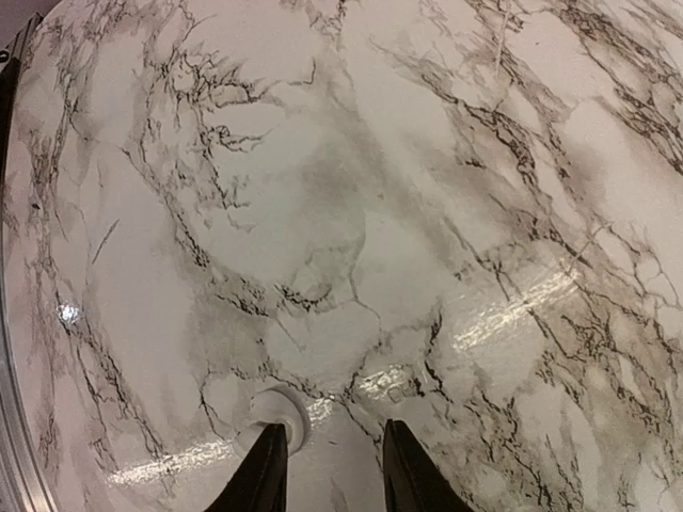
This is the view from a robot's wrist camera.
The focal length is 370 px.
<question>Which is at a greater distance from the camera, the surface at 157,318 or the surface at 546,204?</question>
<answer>the surface at 157,318</answer>
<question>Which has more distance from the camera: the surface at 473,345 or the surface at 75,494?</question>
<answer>the surface at 75,494</answer>
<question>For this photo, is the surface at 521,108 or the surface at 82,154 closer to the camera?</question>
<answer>the surface at 521,108</answer>
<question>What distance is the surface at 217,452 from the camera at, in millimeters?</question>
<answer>130 millimetres</answer>
